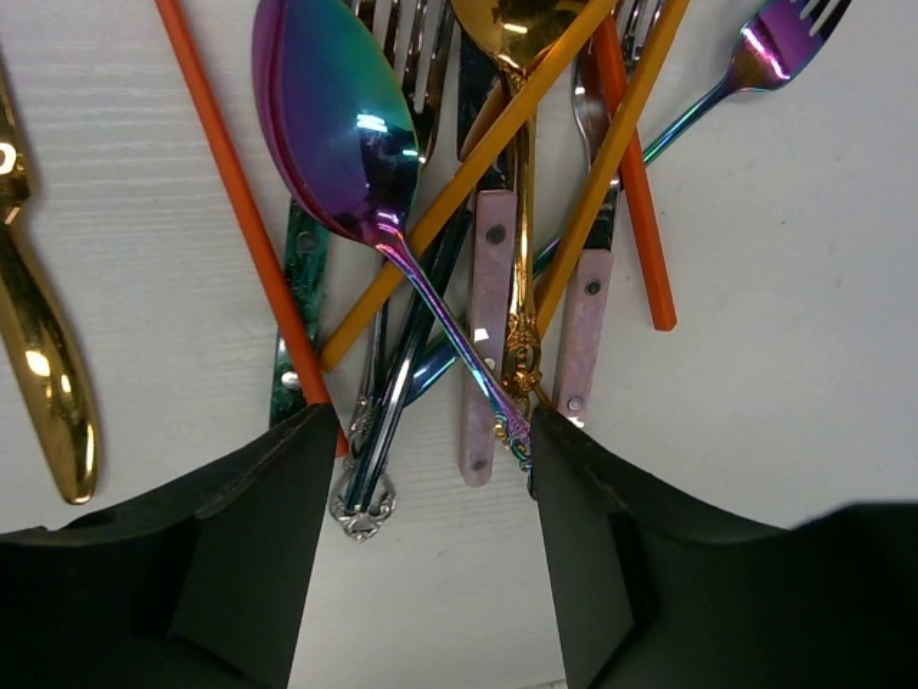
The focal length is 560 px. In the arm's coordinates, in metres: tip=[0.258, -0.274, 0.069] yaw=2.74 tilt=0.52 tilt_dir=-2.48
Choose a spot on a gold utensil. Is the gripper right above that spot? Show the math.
Gold utensil: pixel (42, 359)
Where the gripper would land: (403, 352)
Gap right in the picture ≈ -0.108 m
Gap up in the picture ≈ 0.006 m
Picture right, in the arm's axes = (cos(yaw), sin(yaw)) = (cos(2.74), sin(2.74)) = (-0.920, 0.391)
Picture up, in the arm's axes = (-sin(yaw), cos(yaw)) = (-0.391, -0.920)
Move = gap right * picture right + gap up * picture up = -0.108 * (-0.920, 0.391) + 0.006 * (-0.391, -0.920) = (0.097, -0.048) m
New position = tip + move = (0.258, -0.274) + (0.097, -0.048) = (0.355, -0.322) m
Length of the move = sqrt(0.097^2 + (-0.048)^2) = 0.108 m
Lined up (within 0.02 m)? 0.108 >= 0.02, so no
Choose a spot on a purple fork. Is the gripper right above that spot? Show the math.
Purple fork: pixel (760, 58)
Where the gripper would land: (403, 352)
Gap right in the picture ≈ 0.108 m
Gap up in the picture ≈ 0.089 m
Picture right, in the arm's axes = (cos(yaw), sin(yaw)) = (cos(2.74), sin(2.74)) = (-0.920, 0.391)
Picture up, in the arm's axes = (-sin(yaw), cos(yaw)) = (-0.391, -0.920)
Move = gap right * picture right + gap up * picture up = 0.108 * (-0.920, 0.391) + 0.089 * (-0.391, -0.920) = (-0.134, -0.040) m
New position = tip + move = (0.258, -0.274) + (-0.134, -0.040) = (0.124, -0.314) m
Length of the move = sqrt((-0.134)^2 + (-0.040)^2) = 0.140 m
Lined up (within 0.02 m)? 0.140 >= 0.02, so no
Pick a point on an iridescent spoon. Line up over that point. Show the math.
Iridescent spoon: pixel (333, 124)
Where the gripper would land: (403, 352)
Gap right in the picture ≈ -0.018 m
Gap up in the picture ≈ 0.071 m
Picture right, in the arm's axes = (cos(yaw), sin(yaw)) = (cos(2.74), sin(2.74)) = (-0.920, 0.391)
Picture up, in the arm's axes = (-sin(yaw), cos(yaw)) = (-0.391, -0.920)
Move = gap right * picture right + gap up * picture up = -0.018 * (-0.920, 0.391) + 0.071 * (-0.391, -0.920) = (-0.011, -0.072) m
New position = tip + move = (0.258, -0.274) + (-0.011, -0.072) = (0.247, -0.346) m
Length of the move = sqrt((-0.011)^2 + (-0.072)^2) = 0.073 m
Lined up before moving (within 0.02 m)? 0.073 >= 0.02, so no
